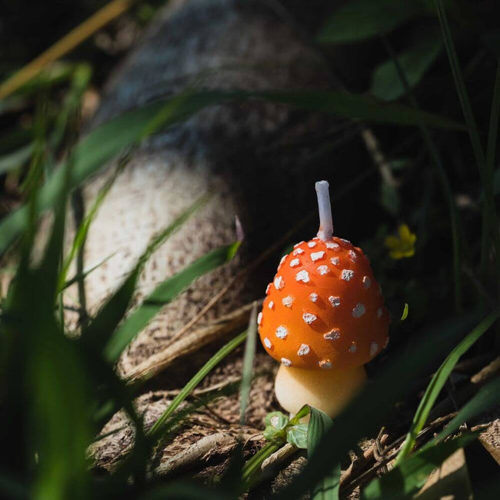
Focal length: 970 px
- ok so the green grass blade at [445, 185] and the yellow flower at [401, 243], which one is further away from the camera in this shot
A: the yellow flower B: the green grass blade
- A: the yellow flower
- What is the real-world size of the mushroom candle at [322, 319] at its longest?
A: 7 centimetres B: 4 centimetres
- A: 7 centimetres
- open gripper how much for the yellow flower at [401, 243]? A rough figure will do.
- 1 centimetre
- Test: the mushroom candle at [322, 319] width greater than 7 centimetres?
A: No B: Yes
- A: No
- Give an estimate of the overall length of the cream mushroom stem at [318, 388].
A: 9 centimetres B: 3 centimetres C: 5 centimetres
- B: 3 centimetres
